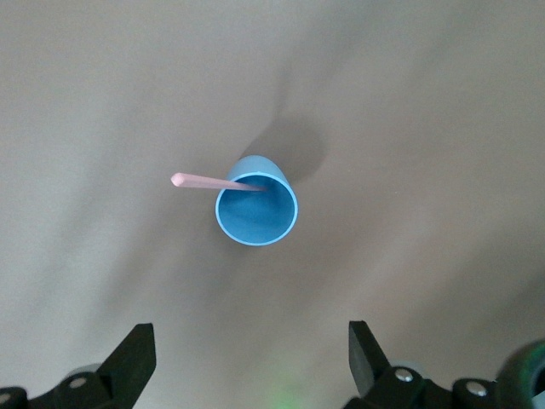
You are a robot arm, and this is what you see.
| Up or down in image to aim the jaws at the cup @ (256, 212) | up |
